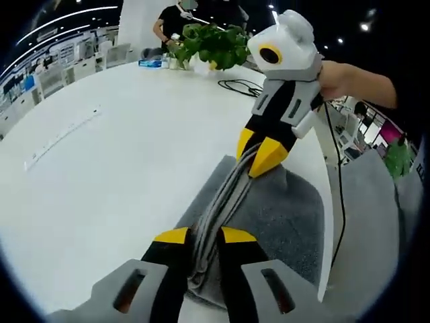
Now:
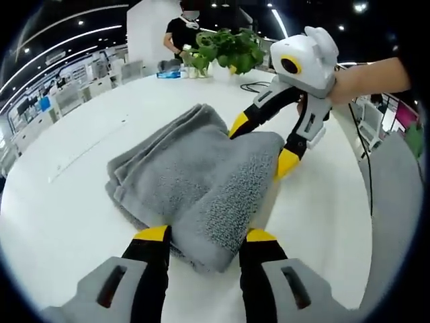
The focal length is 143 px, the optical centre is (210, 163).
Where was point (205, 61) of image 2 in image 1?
[187, 54]
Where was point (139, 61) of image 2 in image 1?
[127, 45]
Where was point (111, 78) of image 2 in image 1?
[97, 59]
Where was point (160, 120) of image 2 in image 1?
[130, 113]
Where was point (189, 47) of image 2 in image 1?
[178, 36]
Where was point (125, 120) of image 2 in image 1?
[97, 110]
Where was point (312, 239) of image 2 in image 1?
hidden
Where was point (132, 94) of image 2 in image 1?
[111, 81]
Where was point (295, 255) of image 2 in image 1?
hidden
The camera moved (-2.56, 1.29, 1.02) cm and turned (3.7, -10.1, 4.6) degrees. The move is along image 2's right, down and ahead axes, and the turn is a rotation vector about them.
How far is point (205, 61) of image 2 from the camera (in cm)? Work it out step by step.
Same point in image 1: (187, 54)
Lens distortion: too large to triangulate
Depth: about 51.2 cm
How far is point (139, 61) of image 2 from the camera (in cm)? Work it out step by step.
Same point in image 1: (127, 45)
Lens distortion: too large to triangulate
Depth: about 190.5 cm
